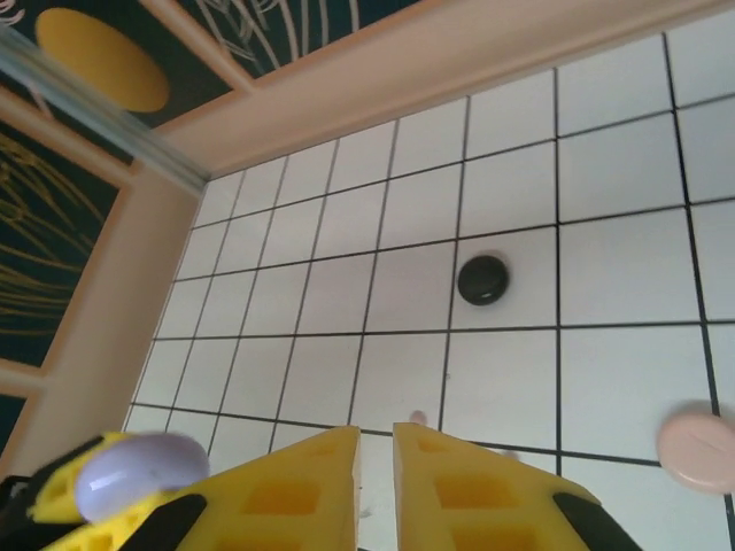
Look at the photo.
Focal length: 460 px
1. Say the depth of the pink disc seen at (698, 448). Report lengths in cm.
Close to 28.3 cm.
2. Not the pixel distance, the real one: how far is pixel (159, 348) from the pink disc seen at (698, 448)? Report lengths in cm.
Around 67.3 cm.
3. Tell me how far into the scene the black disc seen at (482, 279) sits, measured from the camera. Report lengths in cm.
Looks like 41.7 cm.
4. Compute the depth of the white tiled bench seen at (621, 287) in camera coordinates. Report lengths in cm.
Roughly 36.5 cm.
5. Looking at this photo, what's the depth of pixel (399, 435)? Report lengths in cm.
It's about 8.4 cm away.
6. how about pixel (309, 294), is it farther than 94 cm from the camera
no
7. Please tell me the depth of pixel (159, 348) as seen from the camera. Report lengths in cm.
The depth is 69.7 cm.
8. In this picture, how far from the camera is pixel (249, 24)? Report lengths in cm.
That's 55.2 cm.
